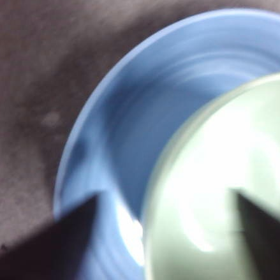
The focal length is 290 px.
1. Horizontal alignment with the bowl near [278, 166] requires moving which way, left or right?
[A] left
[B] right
B
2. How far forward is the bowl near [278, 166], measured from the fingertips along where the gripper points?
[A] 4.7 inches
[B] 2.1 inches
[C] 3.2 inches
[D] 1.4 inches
B
